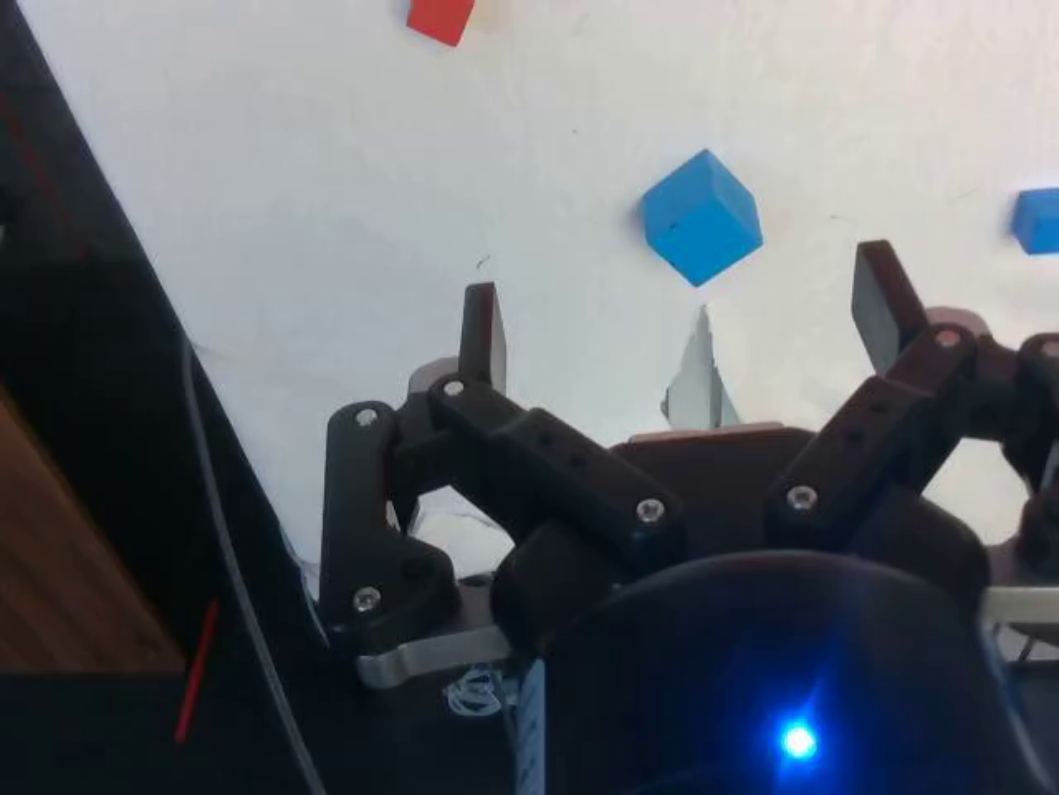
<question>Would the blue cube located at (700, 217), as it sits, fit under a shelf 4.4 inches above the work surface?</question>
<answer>yes</answer>
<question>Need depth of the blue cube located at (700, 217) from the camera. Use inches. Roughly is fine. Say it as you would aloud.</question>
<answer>twenty-three inches</answer>
